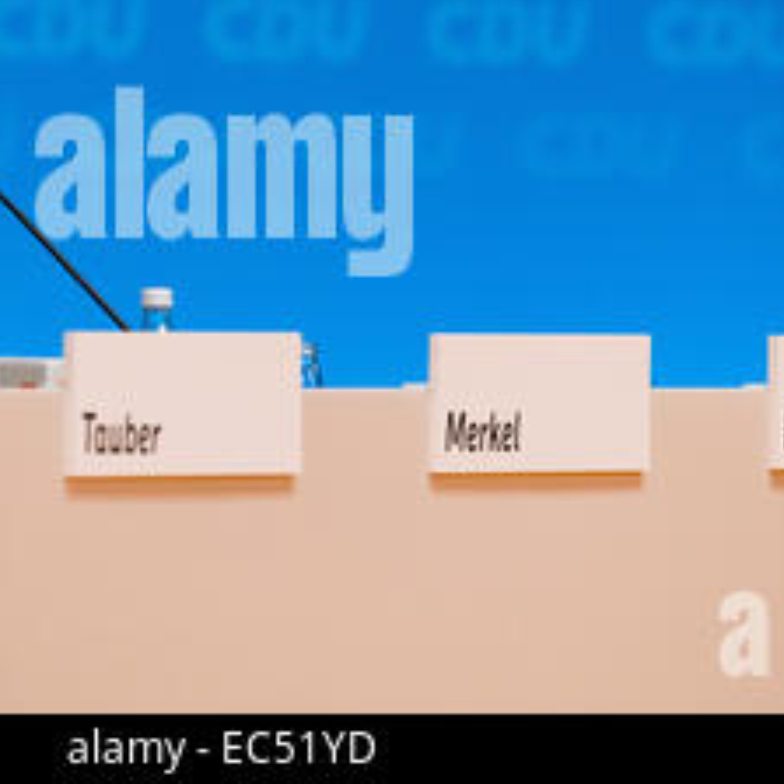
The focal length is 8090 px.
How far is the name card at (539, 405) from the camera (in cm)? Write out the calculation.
Opposite edges: (429, 404), (650, 404)
Actual size: about 27.3 cm
Size in the image = 650 - 429 = 221 px
Distance = focal length * actual size / size in the image = 8090 * 27.3 / 221 = 999.4 cm
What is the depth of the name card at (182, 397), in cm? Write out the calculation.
Opposite edges: (63, 405), (302, 405)
Actual size: about 29.1 cm
Size in the image = 302 - 63 = 239 px
Distance = focal length * actual size / size in the image = 8090 * 29.1 / 239 = 985.0 cm
